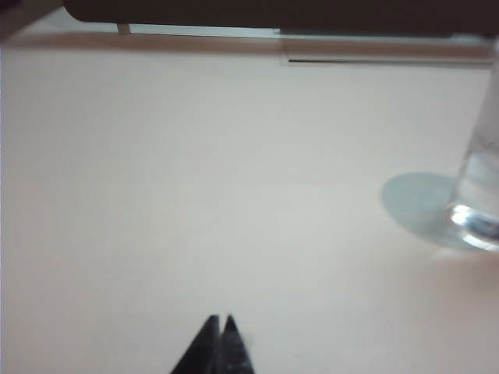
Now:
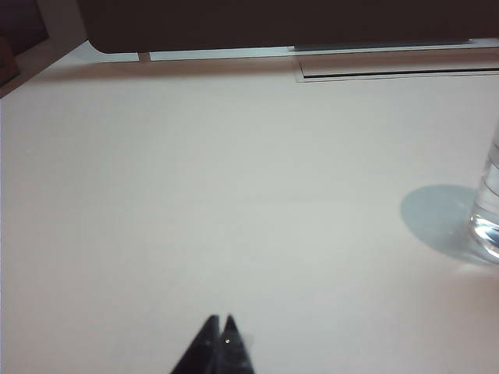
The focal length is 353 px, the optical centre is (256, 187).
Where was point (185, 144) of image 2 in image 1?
[167, 121]
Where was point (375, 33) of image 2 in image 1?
[361, 21]
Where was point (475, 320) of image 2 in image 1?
[452, 302]
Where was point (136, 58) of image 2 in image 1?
[115, 29]
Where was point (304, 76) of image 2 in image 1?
[289, 60]
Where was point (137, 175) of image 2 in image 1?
[117, 150]
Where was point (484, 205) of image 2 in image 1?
[464, 192]
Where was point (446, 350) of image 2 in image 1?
[424, 330]
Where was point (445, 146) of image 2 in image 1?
[425, 136]
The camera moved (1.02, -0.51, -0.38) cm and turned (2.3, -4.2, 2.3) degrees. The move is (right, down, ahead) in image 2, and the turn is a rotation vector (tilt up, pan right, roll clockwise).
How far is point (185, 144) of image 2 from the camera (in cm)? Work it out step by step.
In image 1: (167, 121)
Lens distortion: small
With the camera's turn undone = (167, 121) rotated by (-2.3, 4.2, -2.3) degrees = (192, 140)
Shift in x = 192 − 185 = 7 px, too small to triangulate
Depth ≈ 44.4 cm
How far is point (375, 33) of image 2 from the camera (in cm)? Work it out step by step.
In image 1: (361, 21)
Lens distortion: small
With the camera's turn undone = (361, 21) rotated by (-2.3, 4.2, -2.3) degrees = (381, 30)
Shift in x = 381 − 375 = 6 px, too small to triangulate
Depth ≈ 69.6 cm
